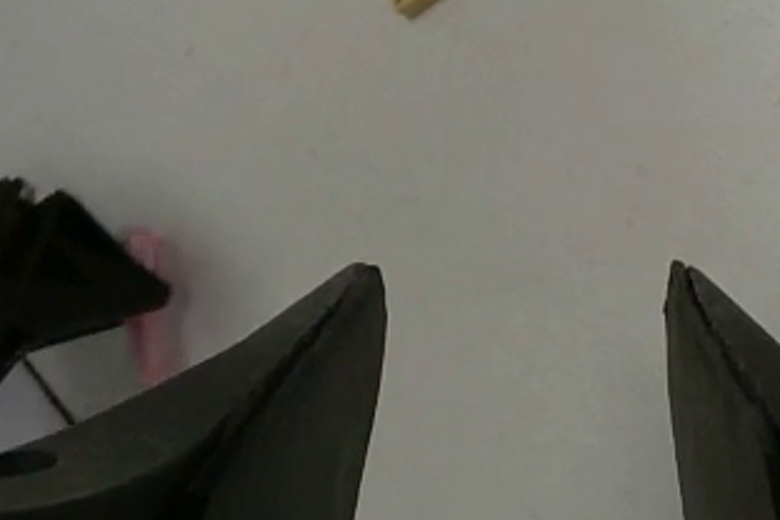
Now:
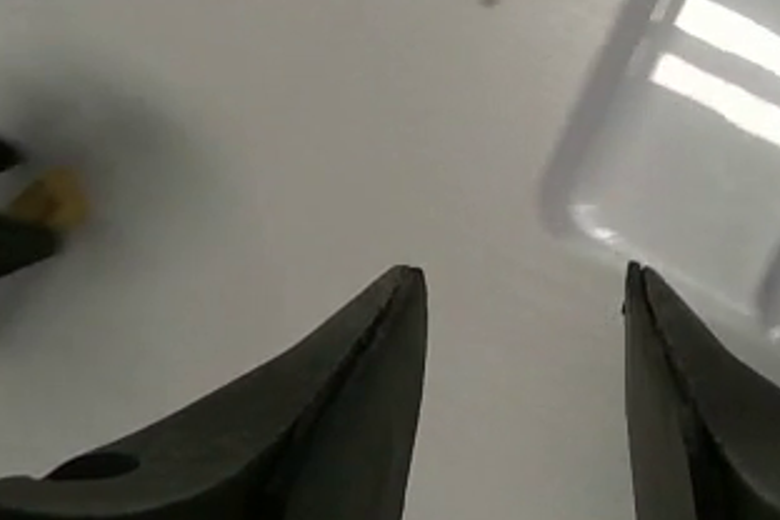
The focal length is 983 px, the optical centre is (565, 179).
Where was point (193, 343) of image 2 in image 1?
[566, 110]
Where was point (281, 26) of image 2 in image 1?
out of view
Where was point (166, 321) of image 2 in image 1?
[540, 86]
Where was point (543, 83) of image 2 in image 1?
out of view
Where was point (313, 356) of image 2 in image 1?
on the gripper
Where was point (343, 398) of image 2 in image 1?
on the gripper
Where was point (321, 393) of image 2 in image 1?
on the gripper
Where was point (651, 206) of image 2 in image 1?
out of view
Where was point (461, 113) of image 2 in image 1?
out of view
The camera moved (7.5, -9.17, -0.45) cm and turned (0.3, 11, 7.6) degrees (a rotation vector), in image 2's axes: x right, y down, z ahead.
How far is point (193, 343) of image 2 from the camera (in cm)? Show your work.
In image 1: (566, 110)
Lens distortion: small
With the camera's turn undone = (566, 110) rotated by (-0.3, -11, -7.6) degrees = (366, 127)
Parallax in y = 127 - 343 = -216 px
Pixels from centre = 127 - 179 = -52 px
Depth = (focal length · move down - pixels from centre · move ahead) / parallax = (983 · (-9.17) - (-52) · (-0.45)) / (-216) = (-9014.11 - 23.4) / (-216) = -9037.51 / (-216) = 41.8 cm
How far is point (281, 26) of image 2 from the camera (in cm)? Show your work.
In image 1: out of view, so can't triangulate
Depth by eye ≈ 40.9 cm
